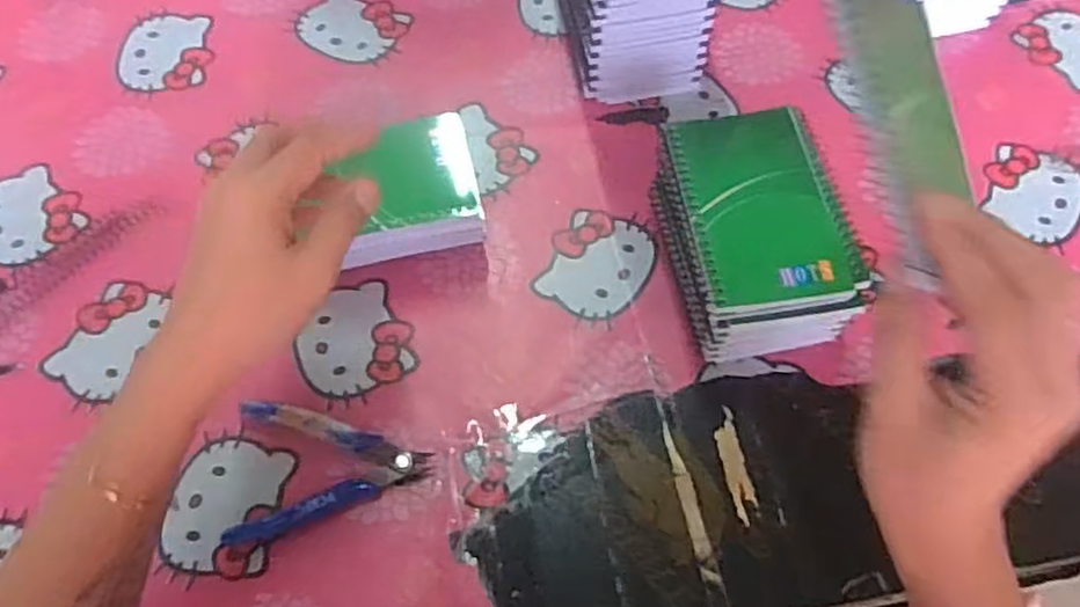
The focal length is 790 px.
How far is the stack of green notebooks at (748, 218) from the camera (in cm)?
49.2
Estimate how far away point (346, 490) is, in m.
0.456
